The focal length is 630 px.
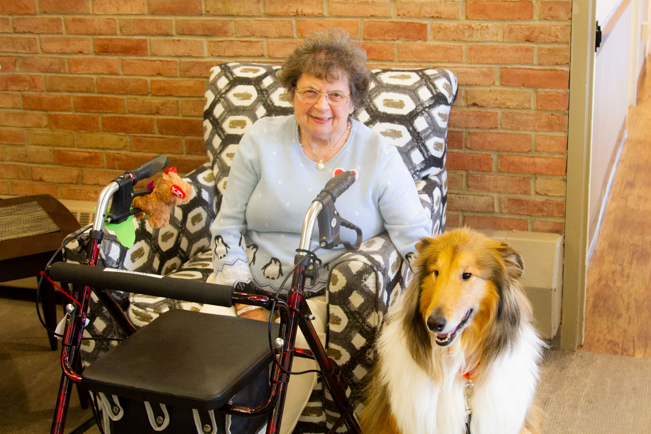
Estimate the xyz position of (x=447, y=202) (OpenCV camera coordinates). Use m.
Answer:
(0.51, -0.06, 2.65)

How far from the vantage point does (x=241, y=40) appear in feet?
8.86

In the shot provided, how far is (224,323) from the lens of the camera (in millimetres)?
1614

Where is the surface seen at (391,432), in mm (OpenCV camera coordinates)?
(166, 539, 1578)

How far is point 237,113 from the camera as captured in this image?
94.6 inches

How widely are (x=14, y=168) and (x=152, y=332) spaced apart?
2.08m

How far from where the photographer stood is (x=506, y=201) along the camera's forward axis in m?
2.56

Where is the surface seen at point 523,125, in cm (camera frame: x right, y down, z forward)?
(77, -36, 245)

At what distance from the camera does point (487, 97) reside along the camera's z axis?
2467 millimetres

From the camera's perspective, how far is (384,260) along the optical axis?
5.64 feet

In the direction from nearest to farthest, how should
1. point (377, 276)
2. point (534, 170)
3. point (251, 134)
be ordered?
point (377, 276)
point (251, 134)
point (534, 170)

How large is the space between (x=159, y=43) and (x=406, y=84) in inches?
47.1

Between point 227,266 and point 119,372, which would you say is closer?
point 119,372

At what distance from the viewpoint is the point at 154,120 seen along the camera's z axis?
9.61ft

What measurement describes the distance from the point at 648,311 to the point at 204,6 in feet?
7.75

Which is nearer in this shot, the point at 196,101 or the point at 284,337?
the point at 284,337

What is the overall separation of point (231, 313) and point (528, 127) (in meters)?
1.38

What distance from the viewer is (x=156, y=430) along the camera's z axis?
146 cm

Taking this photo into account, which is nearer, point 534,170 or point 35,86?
point 534,170

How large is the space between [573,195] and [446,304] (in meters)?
1.32

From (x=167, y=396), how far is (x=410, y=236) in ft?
2.74

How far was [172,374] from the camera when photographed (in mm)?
1380

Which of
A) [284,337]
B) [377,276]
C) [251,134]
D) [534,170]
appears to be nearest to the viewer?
[284,337]
